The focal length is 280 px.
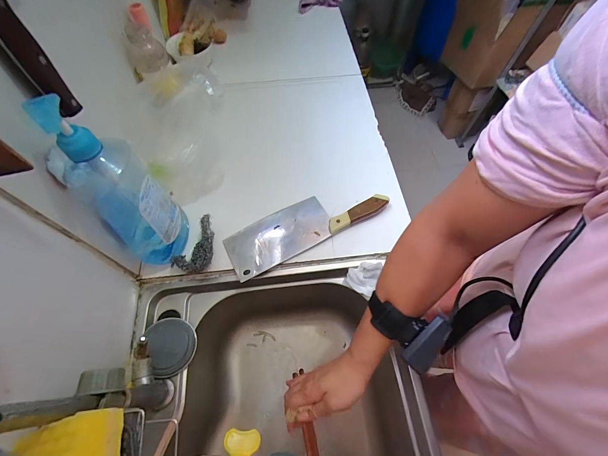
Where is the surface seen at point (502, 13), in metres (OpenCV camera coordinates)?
(1.030, -1.117, 1.455)

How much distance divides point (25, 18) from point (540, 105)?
75.5cm

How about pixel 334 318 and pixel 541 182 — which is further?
pixel 334 318

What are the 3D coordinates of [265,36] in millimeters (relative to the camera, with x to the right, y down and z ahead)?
(-129, -644, 940)

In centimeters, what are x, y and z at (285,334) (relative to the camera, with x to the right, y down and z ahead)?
(-4.1, 23.2, 60.8)

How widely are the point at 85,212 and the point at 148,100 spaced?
217mm

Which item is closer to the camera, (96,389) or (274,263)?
(96,389)

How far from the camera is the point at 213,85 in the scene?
0.470 metres

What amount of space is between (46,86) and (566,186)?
18.60 inches

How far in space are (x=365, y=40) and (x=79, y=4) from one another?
71.15 inches

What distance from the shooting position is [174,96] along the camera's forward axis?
0.443m

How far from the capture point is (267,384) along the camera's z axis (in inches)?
22.69

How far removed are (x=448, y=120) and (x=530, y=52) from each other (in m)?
0.471

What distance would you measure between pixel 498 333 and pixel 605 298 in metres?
0.196

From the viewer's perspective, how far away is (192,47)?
660 millimetres

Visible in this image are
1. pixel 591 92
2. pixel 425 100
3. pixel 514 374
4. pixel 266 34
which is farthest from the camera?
pixel 425 100

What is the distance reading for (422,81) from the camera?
202.4cm

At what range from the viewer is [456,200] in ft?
0.948

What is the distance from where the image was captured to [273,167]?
93.2 centimetres

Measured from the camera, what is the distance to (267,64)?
1.059 metres

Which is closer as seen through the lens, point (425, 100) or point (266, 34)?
point (266, 34)

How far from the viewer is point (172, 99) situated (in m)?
0.447

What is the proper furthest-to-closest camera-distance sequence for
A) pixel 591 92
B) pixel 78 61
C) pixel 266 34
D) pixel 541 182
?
pixel 266 34 > pixel 78 61 > pixel 541 182 > pixel 591 92
